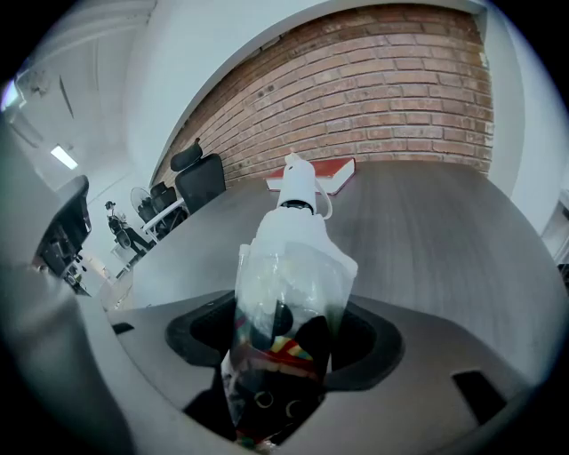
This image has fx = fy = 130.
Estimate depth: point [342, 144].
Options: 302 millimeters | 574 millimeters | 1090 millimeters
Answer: 574 millimeters
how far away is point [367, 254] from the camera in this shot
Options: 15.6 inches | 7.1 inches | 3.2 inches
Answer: 7.1 inches
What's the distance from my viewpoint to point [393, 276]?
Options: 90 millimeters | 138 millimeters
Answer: 138 millimeters
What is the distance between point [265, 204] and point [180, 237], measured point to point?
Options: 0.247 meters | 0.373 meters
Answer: 0.373 meters
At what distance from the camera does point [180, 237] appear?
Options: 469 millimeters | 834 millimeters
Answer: 469 millimeters
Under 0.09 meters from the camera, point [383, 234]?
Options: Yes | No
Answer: No
